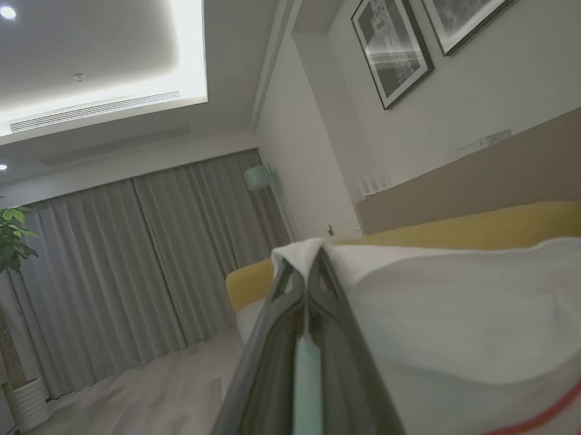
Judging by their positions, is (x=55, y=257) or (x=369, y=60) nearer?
(x=369, y=60)

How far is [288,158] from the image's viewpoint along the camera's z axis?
2.950m

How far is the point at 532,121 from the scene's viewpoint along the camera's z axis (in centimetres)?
108.1

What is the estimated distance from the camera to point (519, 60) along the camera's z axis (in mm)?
1067

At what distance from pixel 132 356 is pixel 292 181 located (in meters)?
2.626

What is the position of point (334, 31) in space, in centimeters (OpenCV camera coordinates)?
(31.4, -131.1, 209.4)

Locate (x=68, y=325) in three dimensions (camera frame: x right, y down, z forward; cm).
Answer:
(-240.1, 117.4, 316.0)

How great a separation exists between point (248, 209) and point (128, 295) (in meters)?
1.691

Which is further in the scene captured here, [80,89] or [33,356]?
[33,356]

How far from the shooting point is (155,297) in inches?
133.87

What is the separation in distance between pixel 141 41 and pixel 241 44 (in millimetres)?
725

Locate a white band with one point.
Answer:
(460, 302)

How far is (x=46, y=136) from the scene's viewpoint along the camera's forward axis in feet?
9.039

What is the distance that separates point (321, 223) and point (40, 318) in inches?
123.62

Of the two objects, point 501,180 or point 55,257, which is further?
point 55,257

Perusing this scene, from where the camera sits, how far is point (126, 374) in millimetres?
3060

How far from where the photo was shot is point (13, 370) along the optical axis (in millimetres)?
2377

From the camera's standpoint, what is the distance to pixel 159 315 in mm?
3381
